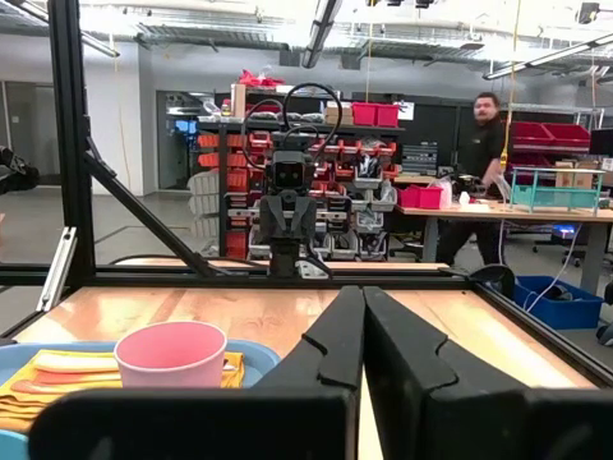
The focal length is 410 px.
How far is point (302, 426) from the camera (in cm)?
3.4
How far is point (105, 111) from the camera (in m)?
4.932
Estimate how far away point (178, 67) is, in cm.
503.1
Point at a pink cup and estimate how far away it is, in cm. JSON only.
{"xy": [170, 353], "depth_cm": 33.2}
